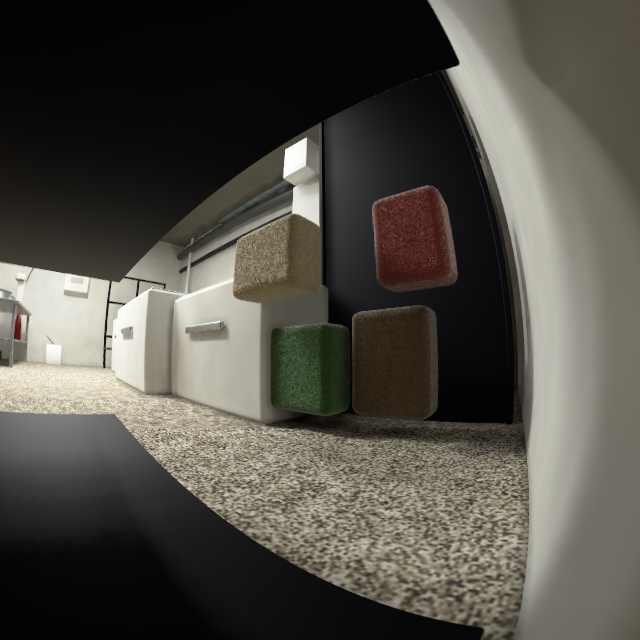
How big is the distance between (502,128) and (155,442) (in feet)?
4.357

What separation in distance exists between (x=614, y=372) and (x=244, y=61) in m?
0.361

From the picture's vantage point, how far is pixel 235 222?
4.579 meters

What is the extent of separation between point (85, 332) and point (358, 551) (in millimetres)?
6263

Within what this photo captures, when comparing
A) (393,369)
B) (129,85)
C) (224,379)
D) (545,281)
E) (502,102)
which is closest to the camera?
(129,85)

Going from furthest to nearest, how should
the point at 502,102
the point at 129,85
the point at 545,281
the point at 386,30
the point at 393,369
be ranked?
the point at 393,369 → the point at 545,281 → the point at 502,102 → the point at 129,85 → the point at 386,30

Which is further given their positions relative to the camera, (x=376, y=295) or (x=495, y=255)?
(x=376, y=295)

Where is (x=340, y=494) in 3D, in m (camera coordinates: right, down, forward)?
(0.048, 0.413, 0.574)

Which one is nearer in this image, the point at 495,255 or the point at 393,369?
the point at 393,369

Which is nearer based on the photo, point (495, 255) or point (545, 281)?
point (545, 281)

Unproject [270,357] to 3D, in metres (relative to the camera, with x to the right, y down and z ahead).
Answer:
(-0.239, 0.181, 1.332)

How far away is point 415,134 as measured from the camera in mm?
1432

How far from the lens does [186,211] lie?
431 mm

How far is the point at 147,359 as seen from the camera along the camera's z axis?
1.879 meters

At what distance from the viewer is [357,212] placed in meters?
1.662

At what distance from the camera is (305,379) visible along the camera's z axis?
46.52 inches

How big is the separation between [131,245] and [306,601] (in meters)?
0.717

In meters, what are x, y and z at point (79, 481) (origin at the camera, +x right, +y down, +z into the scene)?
(-0.396, 0.266, 0.285)

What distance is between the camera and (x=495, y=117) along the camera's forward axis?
1.232 feet

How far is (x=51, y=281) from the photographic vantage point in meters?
3.733

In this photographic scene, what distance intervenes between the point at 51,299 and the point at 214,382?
5.229m

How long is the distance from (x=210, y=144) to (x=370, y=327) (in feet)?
3.139

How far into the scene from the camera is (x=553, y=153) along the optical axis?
0.146 metres
